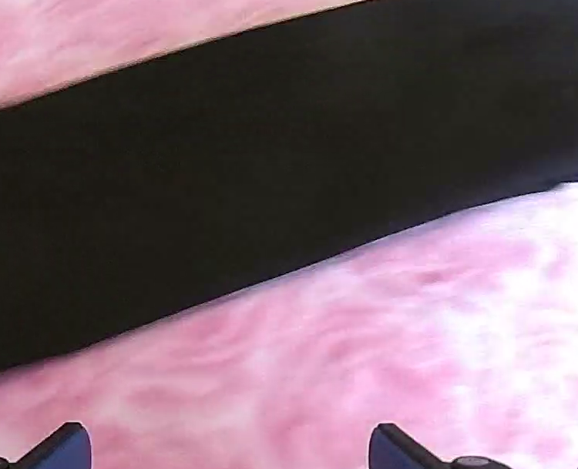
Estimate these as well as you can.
1. How much distance separates the camera from the pink flowered bedspread at column 319, row 358 (metres)?
approximately 0.304 m
2. How much distance separates the camera from the long black garment at column 242, row 165 (metres)?
approximately 0.373 m
3. How much distance separates the camera from the spot at column 183, row 145 (metres)?
approximately 0.378 m
4. How much distance separates the camera from the spot at column 70, row 45 (metres)?
approximately 0.439 m
